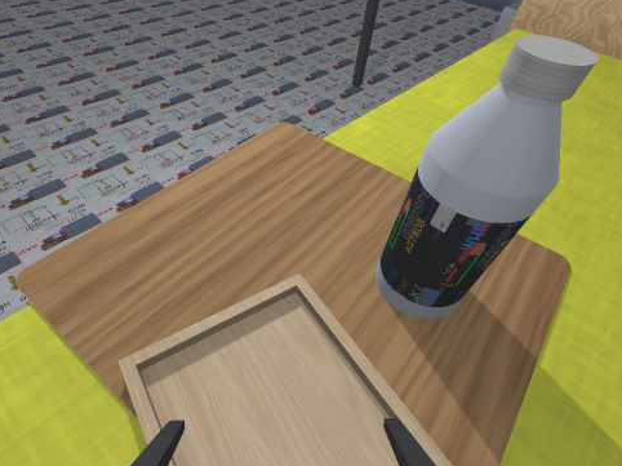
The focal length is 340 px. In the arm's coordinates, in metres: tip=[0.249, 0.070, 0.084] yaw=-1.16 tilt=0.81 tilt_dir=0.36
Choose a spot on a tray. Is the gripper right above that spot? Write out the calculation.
Tray: pixel (278, 458)
Going straight down, the gripper lands at: (281, 443)
Error right in the image ≈ -0.002 m
Error up in the image ≈ -0.007 m
Image right, in the arm's axes = (cos(yaw), sin(yaw)) = (cos(-1.16), sin(-1.16)) = (0.399, -0.917)
Image up, in the arm's axes = (-sin(yaw), cos(yaw)) = (0.917, 0.399)
Move = error right × image right + error up × image up = -0.002 × (0.399, -0.917) + (-0.007) × (0.917, 0.399) = (-0.007, -0.001) m
Goal = tip + move = (0.249, 0.070) + (-0.007, -0.001) = (0.242, 0.069) m
Distance to move = √((-0.007)² + (-0.001)²) = 0.007 m
Lined up (within 0.02 m)? 0.007 < 0.02, so yes
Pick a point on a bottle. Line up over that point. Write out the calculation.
Bottle: pixel (481, 178)
Going straight down, the gripper lands at: (281, 443)
Error right in the image ≈ 0.085 m
Error up in the image ≈ 0.088 m
Image right, in the arm's axes = (cos(yaw), sin(yaw)) = (cos(-1.16), sin(-1.16)) = (0.399, -0.917)
Image up, in the arm's axes = (-sin(yaw), cos(yaw)) = (0.917, 0.399)
Move = error right × image right + error up × image up = 0.085 × (0.399, -0.917) + 0.088 × (0.917, 0.399) = (0.115, -0.043) m
Goal = tip + move = (0.249, 0.070) + (0.115, -0.043) = (0.364, 0.027) m
Distance to move = √(0.115² + (-0.043)²) = 0.123 m
Lined up already (within 0.02 m)? 0.123 ≥ 0.02, so no
